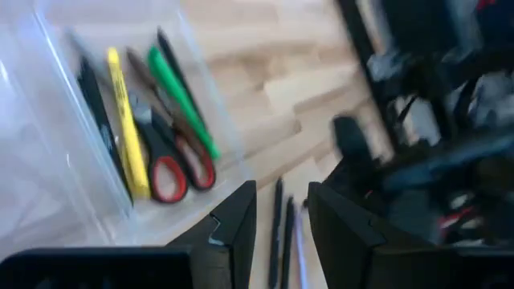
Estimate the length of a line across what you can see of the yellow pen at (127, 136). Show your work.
Real span ≈ 14.0 cm
Edge pixels: (107, 50), (141, 197)
Apparent span = √((141 - 107)² + (197 - 50)²) = 151 px
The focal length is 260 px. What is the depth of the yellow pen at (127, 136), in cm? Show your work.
Distance = focal length × real span / apparent span = 260 × 14.0 / 151 = 24.1 cm
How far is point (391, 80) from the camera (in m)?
0.591
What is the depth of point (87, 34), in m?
0.246
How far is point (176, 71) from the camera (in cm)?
29.2
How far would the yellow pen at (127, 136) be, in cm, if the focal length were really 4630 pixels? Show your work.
Distance = focal length × real span / apparent span = 4630 × 14.0 / 151 = 429.3 cm
